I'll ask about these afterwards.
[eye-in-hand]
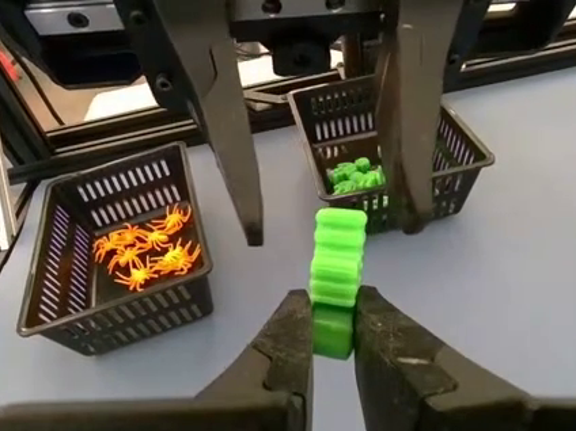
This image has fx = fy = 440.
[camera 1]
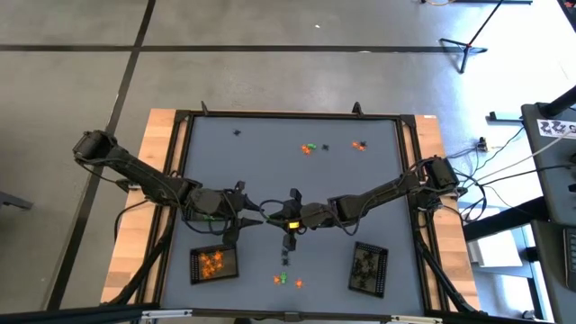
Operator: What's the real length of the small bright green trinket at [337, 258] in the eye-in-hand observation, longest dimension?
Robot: Around 1.3 in, longest side.
